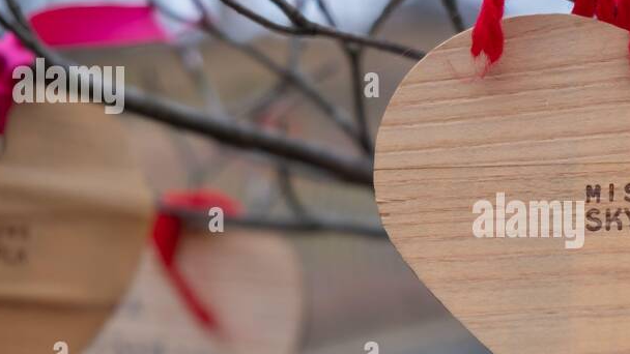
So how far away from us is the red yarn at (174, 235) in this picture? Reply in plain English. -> Roughly 18.0 inches from the viewpoint.
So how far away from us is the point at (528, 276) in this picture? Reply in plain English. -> Roughly 10.6 inches from the viewpoint.
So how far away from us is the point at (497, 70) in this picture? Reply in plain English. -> Roughly 10.7 inches from the viewpoint.
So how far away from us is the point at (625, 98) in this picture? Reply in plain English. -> Roughly 10.6 inches from the viewpoint.
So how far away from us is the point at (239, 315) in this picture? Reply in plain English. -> Roughly 18.3 inches from the viewpoint.
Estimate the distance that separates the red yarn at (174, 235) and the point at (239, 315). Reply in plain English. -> Just about 1.0 inches.
